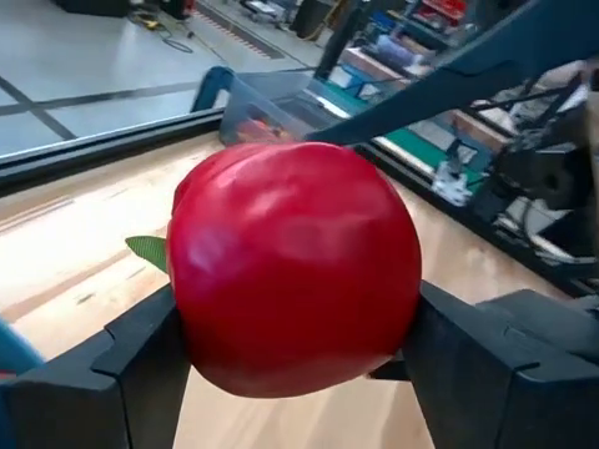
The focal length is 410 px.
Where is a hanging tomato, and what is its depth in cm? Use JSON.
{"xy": [292, 270], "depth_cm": 7.8}
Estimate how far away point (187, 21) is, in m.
4.069
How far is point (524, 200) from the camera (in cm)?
60.1
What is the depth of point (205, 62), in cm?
350.5
